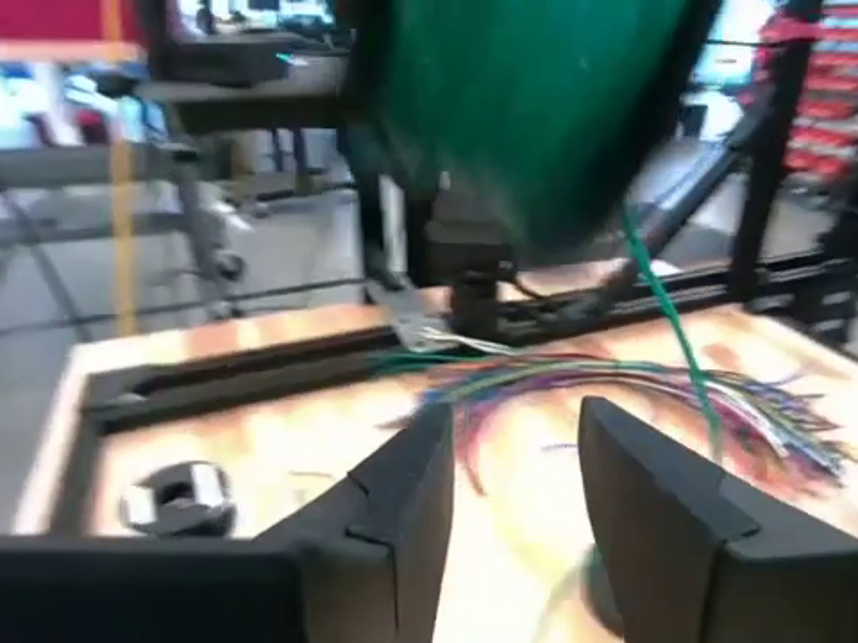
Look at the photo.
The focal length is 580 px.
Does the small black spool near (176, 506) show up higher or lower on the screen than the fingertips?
In the camera image, the small black spool near (176, 506) appears lower than the fingertips.
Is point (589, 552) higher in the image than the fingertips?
No.
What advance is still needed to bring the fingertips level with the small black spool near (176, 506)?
The small black spool near (176, 506): 22.1 cm.
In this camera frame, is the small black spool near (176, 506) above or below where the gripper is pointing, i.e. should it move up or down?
I'd say down.
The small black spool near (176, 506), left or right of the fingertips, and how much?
Should be 20.6 cm left.
